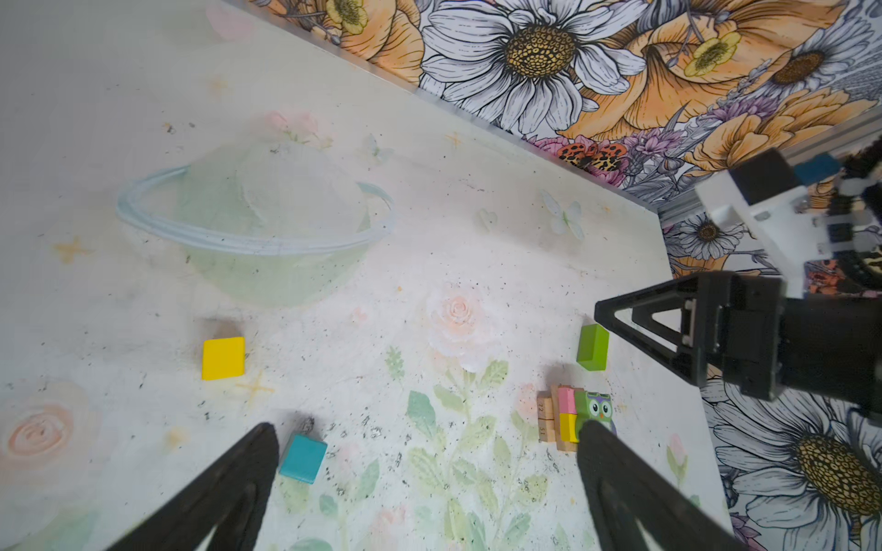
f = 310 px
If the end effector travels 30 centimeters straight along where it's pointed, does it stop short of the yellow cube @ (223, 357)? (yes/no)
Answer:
No.
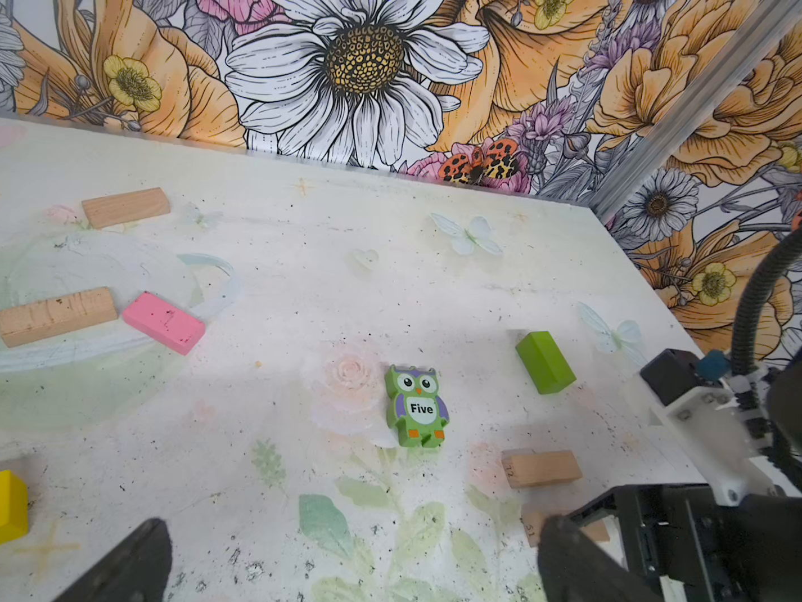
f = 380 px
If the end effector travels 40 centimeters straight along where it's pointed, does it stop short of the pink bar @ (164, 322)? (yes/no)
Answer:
No.
